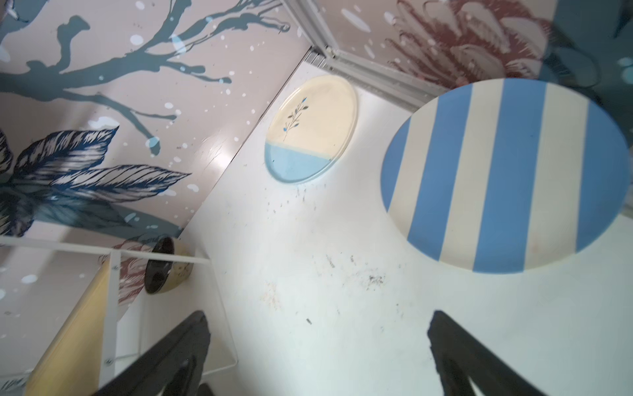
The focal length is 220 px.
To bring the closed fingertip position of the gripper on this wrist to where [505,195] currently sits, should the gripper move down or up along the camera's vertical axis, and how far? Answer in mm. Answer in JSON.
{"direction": "up", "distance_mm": 52}

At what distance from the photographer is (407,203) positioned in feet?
0.871

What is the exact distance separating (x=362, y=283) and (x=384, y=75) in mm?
318

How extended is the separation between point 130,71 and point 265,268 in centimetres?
42.6

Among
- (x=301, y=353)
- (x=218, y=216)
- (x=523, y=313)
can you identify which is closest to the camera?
(x=523, y=313)

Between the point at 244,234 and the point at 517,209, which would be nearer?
the point at 517,209

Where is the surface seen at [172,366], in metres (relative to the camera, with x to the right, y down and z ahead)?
(-0.047, 0.052, 0.073)

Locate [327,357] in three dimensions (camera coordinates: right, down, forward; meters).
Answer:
(0.015, 0.183, 0.271)

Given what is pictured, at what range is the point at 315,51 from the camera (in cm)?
52.3

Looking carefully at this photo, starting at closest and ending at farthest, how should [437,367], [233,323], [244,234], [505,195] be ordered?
1. [437,367]
2. [505,195]
3. [233,323]
4. [244,234]

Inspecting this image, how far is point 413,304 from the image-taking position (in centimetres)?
23.9

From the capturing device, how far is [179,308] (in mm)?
470

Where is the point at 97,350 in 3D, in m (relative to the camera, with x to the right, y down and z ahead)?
(-0.254, 0.166, 0.257)

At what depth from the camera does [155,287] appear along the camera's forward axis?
467mm

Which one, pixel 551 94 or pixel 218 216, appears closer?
pixel 551 94

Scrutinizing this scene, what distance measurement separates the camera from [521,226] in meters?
0.201

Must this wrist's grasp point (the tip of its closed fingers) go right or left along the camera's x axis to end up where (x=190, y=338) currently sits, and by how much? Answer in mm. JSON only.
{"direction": "left", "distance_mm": 47}

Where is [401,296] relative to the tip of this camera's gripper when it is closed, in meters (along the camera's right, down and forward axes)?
(0.095, 0.053, 0.153)

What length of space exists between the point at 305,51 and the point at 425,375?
1.970ft

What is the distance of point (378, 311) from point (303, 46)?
1.782 ft

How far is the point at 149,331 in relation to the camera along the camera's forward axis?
509mm

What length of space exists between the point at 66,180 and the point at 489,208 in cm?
74.3

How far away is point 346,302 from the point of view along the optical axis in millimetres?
280

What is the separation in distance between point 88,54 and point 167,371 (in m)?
0.537

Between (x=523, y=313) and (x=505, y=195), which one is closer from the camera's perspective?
(x=523, y=313)

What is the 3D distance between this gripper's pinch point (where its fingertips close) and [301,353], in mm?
242

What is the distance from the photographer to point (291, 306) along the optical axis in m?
0.322
